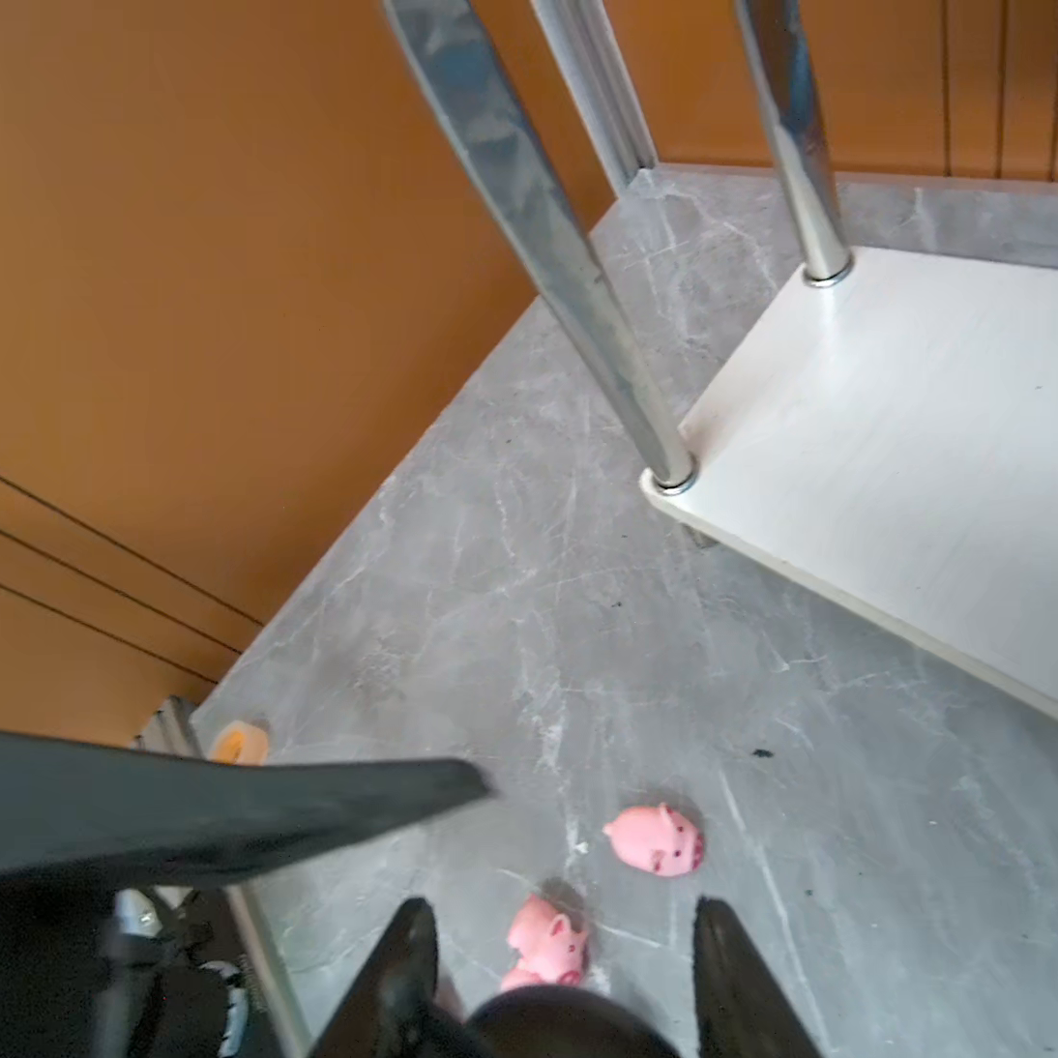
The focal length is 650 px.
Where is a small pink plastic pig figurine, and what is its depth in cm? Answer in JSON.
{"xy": [655, 836], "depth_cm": 33.7}
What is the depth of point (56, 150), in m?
0.446
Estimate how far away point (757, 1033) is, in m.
0.069
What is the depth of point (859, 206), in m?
0.518
